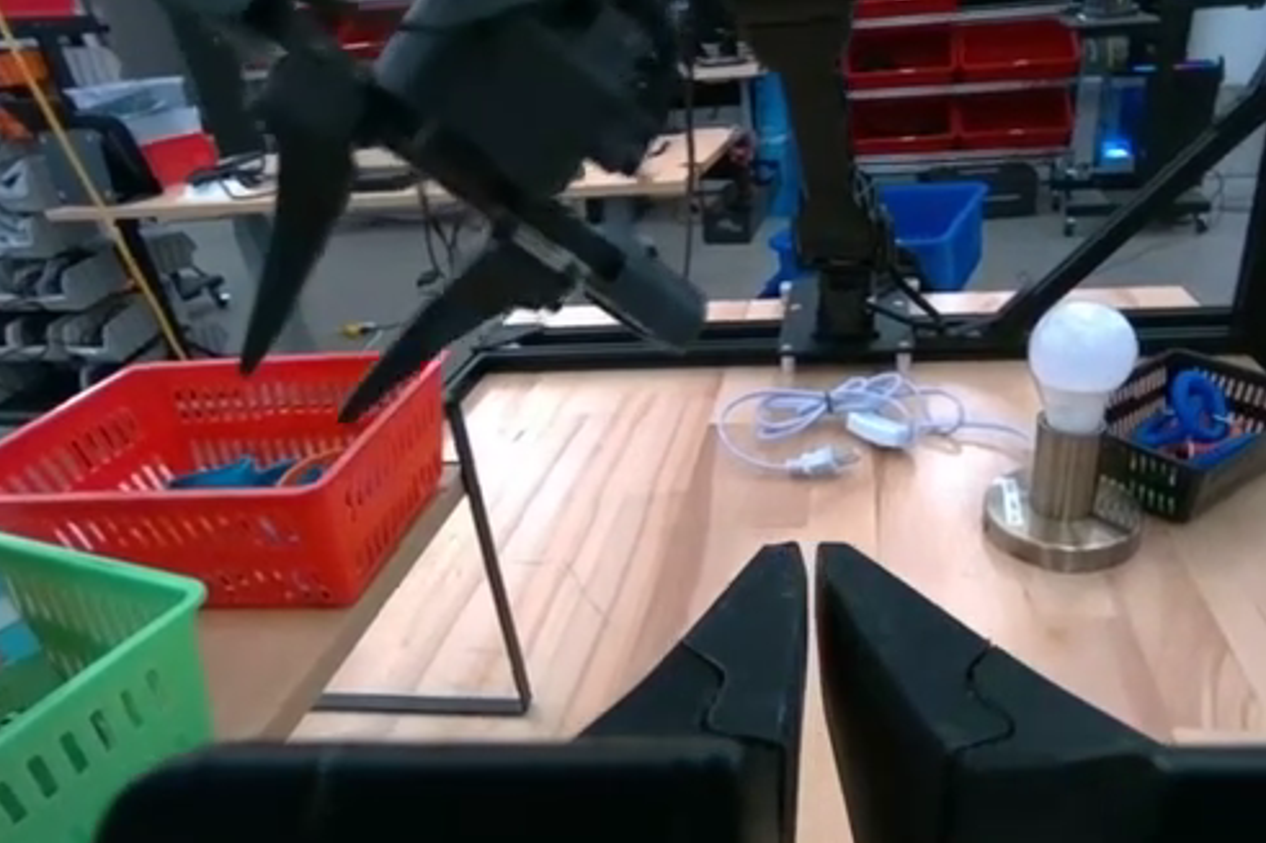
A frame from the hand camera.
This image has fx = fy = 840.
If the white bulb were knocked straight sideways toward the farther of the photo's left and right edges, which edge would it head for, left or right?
left
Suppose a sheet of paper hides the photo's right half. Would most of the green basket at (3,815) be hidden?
no
